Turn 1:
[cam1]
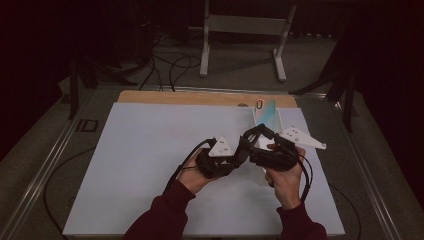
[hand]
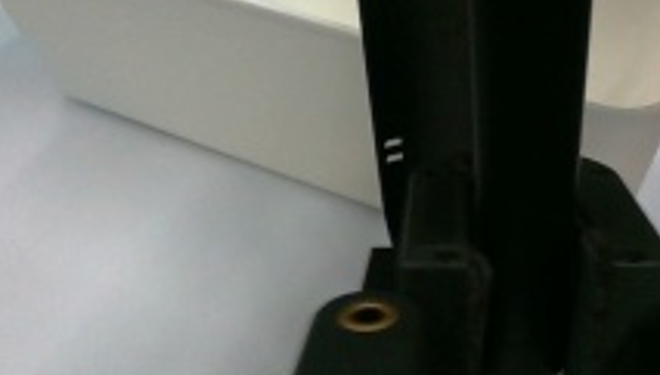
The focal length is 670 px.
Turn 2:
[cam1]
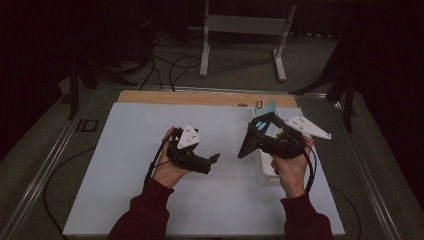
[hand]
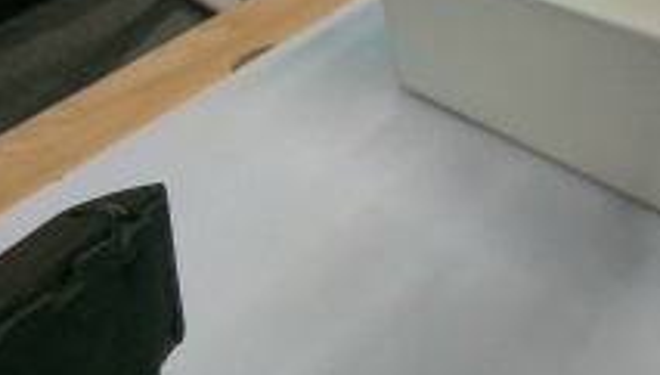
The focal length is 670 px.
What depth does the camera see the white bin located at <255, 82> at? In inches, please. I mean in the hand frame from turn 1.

9.7

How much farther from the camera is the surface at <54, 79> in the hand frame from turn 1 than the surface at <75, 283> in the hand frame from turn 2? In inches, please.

9.8

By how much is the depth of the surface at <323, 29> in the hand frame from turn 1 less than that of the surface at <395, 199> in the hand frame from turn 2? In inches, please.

5.0

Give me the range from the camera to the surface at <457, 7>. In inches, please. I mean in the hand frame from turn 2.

12.2

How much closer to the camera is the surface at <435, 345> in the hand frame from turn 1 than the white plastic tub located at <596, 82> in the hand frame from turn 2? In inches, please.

7.7

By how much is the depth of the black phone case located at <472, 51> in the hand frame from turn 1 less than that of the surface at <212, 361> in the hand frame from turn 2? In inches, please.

8.6

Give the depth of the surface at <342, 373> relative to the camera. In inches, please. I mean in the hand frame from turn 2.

10.7

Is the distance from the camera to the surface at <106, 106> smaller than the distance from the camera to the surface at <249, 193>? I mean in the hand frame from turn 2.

no

